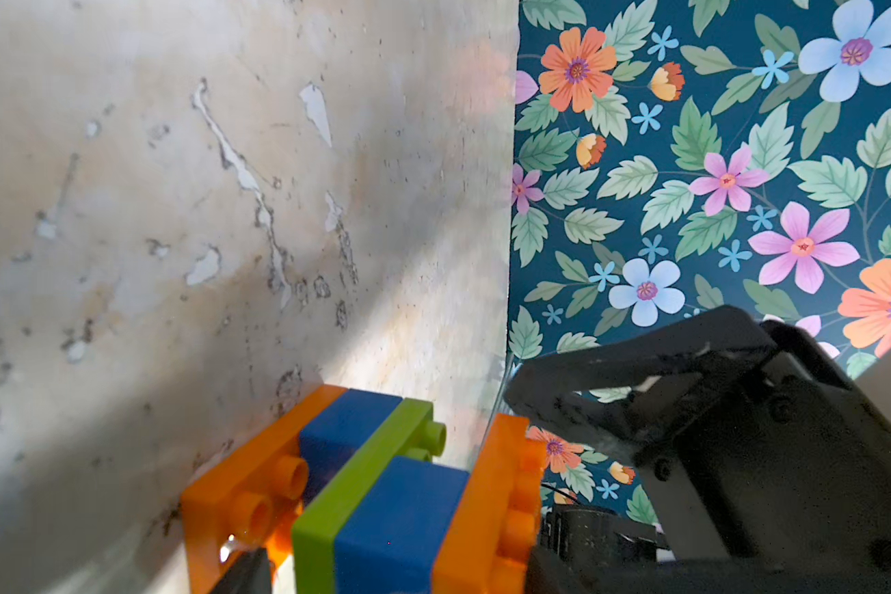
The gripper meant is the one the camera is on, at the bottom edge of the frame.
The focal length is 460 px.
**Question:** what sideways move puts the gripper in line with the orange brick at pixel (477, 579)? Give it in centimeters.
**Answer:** Approximately 1.2cm to the right.

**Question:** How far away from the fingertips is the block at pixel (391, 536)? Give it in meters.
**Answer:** Around 0.017m, I'd say.

